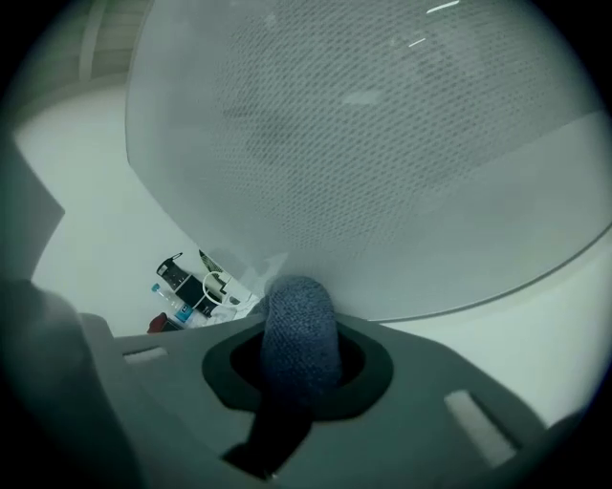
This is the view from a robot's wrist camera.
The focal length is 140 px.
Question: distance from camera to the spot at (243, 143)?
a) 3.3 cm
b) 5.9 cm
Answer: b

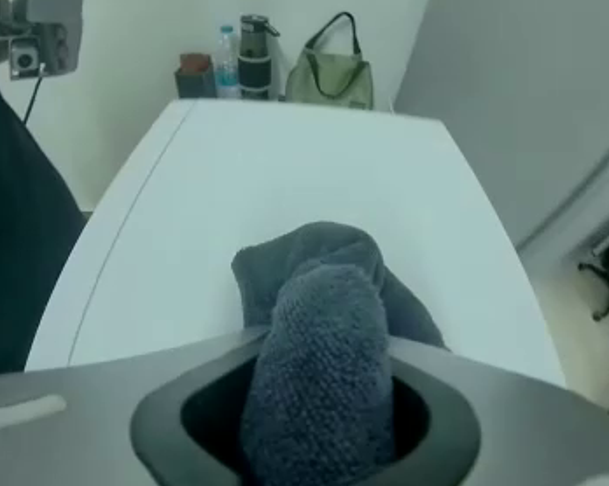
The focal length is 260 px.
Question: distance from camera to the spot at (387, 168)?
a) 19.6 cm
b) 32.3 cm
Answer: a

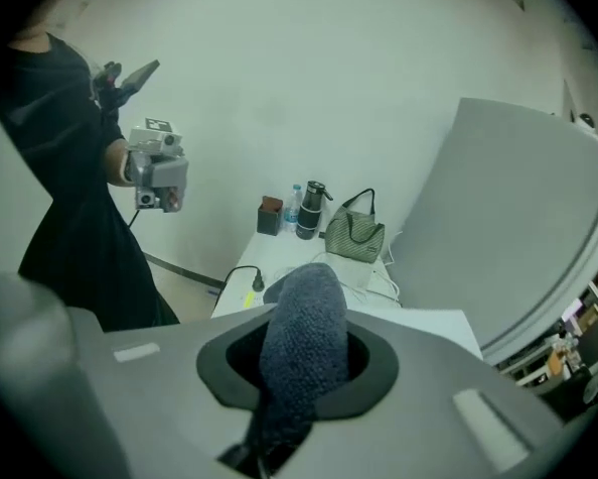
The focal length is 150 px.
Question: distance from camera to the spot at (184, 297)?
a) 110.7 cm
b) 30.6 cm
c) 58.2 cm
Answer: a

